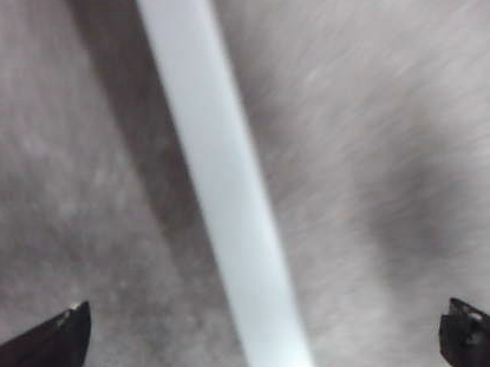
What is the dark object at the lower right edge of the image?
Most likely a gripper fingertip
The gripper tips — how far from the spot at pixel (x=230, y=222)? Give it in mm.
41 millimeters
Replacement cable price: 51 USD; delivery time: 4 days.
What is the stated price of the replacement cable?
51 USD
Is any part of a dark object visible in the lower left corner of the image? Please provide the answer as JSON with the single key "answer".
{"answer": "yes"}
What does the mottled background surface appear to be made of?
It appears to be made of a soft, fabric-like material.
